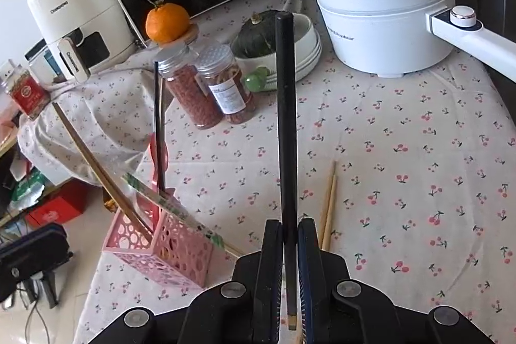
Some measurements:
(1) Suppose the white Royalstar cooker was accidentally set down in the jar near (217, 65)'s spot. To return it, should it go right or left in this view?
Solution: right
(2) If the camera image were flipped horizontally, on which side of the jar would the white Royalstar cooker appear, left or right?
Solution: left
